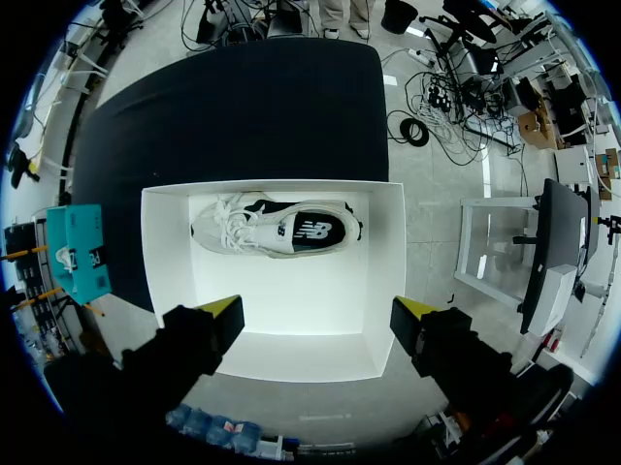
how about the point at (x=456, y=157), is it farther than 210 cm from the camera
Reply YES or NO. NO.
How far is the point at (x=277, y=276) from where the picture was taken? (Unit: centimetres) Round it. 38 cm.
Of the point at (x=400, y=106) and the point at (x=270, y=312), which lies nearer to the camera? The point at (x=270, y=312).
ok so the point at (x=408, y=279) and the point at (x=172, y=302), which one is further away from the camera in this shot The point at (x=408, y=279).
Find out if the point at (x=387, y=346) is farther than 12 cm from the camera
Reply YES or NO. YES.
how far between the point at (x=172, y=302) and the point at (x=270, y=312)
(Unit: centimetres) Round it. 20 cm.
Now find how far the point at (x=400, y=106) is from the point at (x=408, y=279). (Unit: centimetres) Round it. 113 cm.
